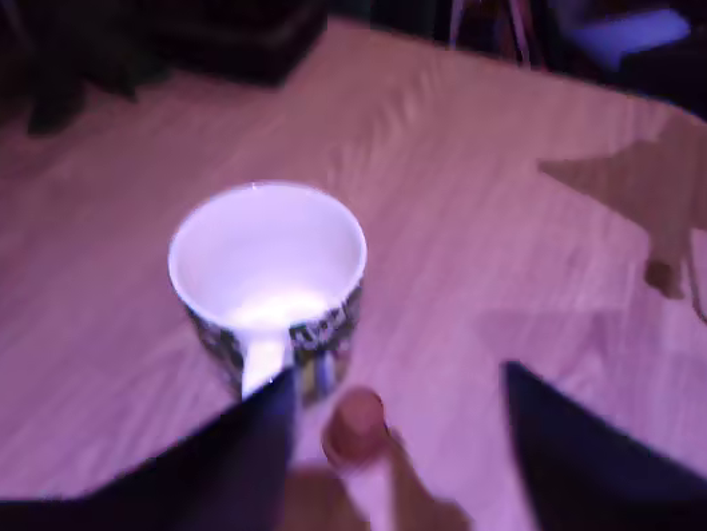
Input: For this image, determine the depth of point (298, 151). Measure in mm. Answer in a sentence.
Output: Measured from the camera, point (298, 151) is 422 millimeters away.
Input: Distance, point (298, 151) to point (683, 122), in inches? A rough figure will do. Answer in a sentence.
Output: The distance of point (298, 151) from point (683, 122) is about 11 inches.
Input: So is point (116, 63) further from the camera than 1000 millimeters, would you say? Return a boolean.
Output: False
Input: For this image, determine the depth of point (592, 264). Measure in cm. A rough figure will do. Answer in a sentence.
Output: Point (592, 264) sits 35 centimeters from the camera.
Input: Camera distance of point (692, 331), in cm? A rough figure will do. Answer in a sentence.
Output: From where the picture was taken, point (692, 331) is about 32 centimeters away.
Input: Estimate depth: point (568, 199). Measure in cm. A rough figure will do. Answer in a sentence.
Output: Relative to the camera, point (568, 199) sits at a depth of 39 centimeters.
